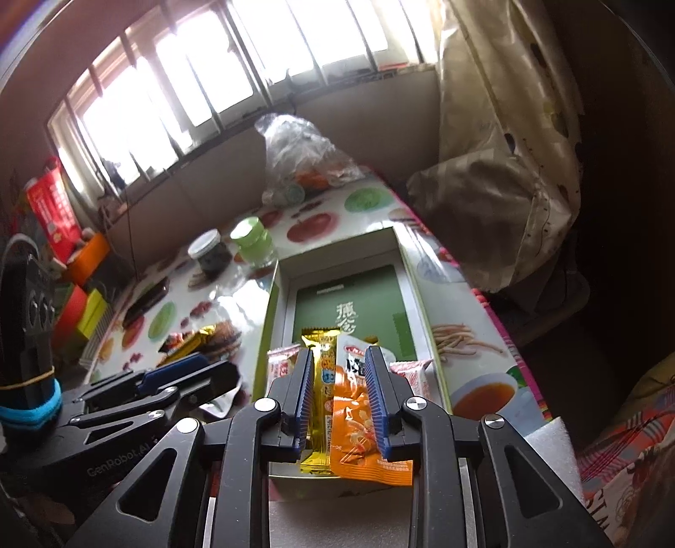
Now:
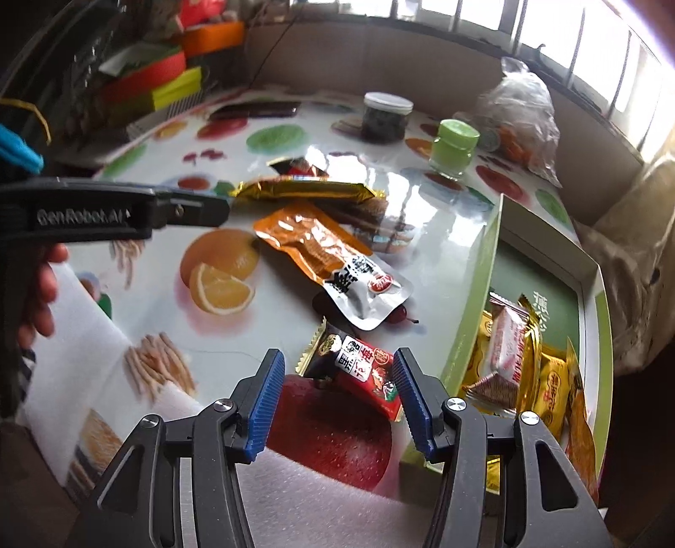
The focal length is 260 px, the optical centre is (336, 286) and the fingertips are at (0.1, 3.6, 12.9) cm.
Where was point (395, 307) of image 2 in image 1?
[234, 395]
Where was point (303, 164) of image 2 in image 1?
[171, 339]
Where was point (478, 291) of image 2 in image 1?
[263, 361]
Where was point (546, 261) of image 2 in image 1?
[349, 267]
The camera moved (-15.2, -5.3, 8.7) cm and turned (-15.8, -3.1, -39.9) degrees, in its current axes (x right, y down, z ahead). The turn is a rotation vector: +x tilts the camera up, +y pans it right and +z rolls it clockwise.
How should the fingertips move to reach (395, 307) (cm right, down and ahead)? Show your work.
In image 1: (234, 395)
Lens distortion: too large to triangulate
Depth ≈ 16.4 cm
Right of the camera = (x - centre x) * depth / focal length = (395 - 336) * 16.4 / 260 = 3.7 cm
Down from the camera = (y - centre y) * depth / focal length = (307 - 286) * 16.4 / 260 = 1.3 cm
From the fingertips = (right, down, depth) - fingertips = (3.7, 1.3, 16.4) - (0.1, 3.6, 12.9) = (3.6, -2.3, 3.5) cm
If I closed now, would that point be between the fingertips? no
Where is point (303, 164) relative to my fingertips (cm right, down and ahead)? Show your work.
In image 1: (171, 339)
Lens distortion: too large to triangulate
Depth ≈ 22.4 cm
Right of the camera ≈ -3.1 cm
Down from the camera ≈ -11.6 cm
From the fingertips = (right, down, depth) - fingertips = (-3.1, -11.6, 22.4) - (0.1, 3.6, 12.9) = (-3.2, -15.2, 9.5) cm
If I closed now, would that point be between the fingertips? no
